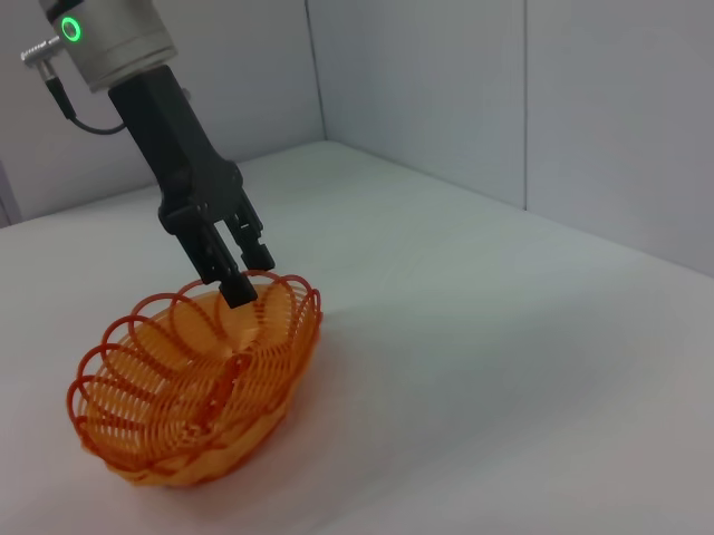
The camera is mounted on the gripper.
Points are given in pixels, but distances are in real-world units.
> Can you measure the spot at pixel (620,219) to the spot at pixel (682,270)? Roughly is fine.
61 millimeters
> Find which of the spot at pixel (301,337) and the spot at pixel (620,219) lies farther from the camera.
the spot at pixel (620,219)
> Depth of the spot at pixel (645,19) from the viewer? Roughly is fine.
446 millimeters
> Is the distance from the camera to the spot at pixel (298,203) smaller than the distance from the camera to the spot at pixel (509,47)? (yes/no)
no
> Say the depth of the spot at pixel (490,233). Roughly is fine.
591 millimeters
> Tell me the distance between the camera and the spot at pixel (682,270). Roughly is fine.
493 millimeters
